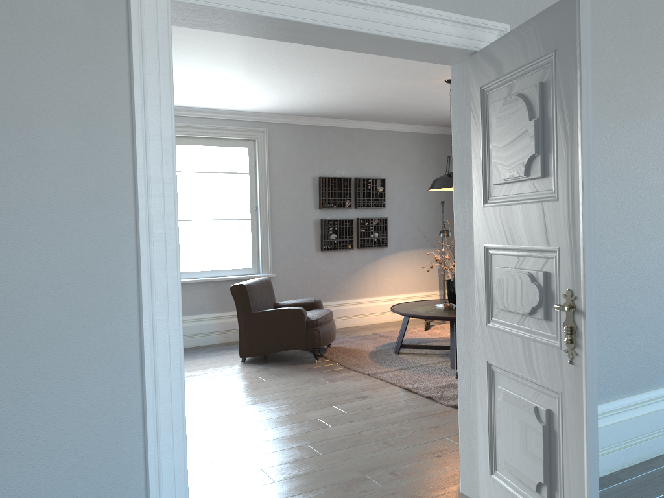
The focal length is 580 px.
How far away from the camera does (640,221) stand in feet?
10.3

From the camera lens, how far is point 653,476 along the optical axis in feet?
9.58

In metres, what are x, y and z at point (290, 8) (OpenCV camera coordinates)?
(-0.15, -0.86, 2.09)

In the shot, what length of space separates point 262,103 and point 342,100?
0.90 m

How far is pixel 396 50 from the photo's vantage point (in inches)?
98.1

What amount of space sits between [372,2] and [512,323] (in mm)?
1396

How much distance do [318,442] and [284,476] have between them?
0.51 m

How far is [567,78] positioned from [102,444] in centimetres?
193

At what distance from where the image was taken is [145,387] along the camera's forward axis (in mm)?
1831

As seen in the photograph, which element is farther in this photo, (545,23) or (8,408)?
(545,23)

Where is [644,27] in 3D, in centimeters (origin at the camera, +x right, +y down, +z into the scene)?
(171, -119, 314)

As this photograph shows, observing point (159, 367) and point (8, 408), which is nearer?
point (8, 408)

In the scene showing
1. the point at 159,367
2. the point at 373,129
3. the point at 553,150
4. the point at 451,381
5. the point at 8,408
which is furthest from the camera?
the point at 373,129

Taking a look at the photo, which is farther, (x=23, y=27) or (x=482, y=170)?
(x=482, y=170)

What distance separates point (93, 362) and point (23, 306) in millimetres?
265

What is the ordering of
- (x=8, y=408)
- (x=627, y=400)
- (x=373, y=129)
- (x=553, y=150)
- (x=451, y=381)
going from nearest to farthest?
(x=8, y=408), (x=553, y=150), (x=627, y=400), (x=451, y=381), (x=373, y=129)

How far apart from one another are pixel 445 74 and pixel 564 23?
363 centimetres

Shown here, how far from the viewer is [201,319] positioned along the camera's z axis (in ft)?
21.9

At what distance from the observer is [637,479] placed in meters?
2.89

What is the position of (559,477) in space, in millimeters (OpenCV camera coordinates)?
(824, 842, 2085)

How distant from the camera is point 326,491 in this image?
9.40 feet

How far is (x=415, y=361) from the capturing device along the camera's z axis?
552cm

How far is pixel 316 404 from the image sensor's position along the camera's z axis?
169 inches
